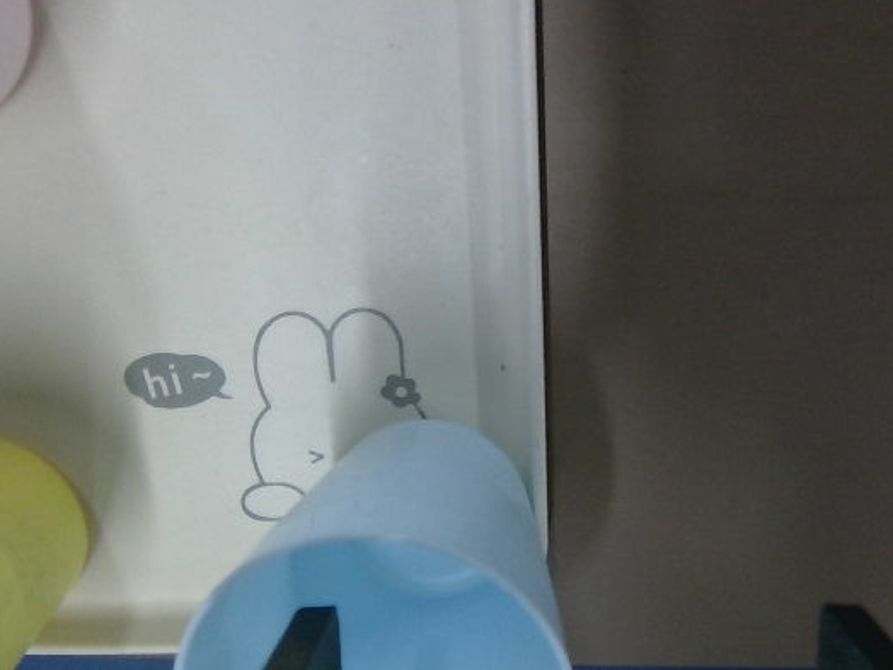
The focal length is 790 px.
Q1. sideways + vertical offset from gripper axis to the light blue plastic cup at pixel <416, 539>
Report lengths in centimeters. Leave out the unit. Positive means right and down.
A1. -3.3, -2.1

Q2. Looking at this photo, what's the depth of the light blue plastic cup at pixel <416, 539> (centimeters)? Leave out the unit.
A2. 14.9

